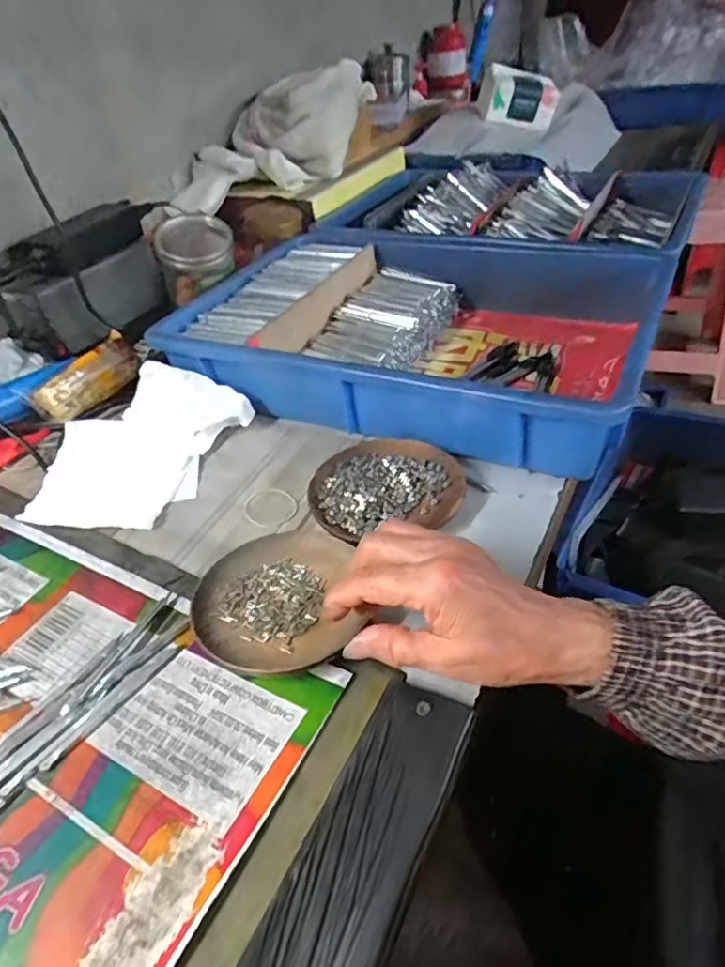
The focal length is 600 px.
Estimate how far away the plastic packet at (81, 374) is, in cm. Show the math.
Opposite edges: (43, 418), (133, 348)
True span ≈ 11.7 cm
Span in pixels = √((133 − 43)² + (418 − 348)²) = 114 px
Distance from the camera = focal length × true span / span in pixels = 600 × 11.7 / 114 = 61.6 cm
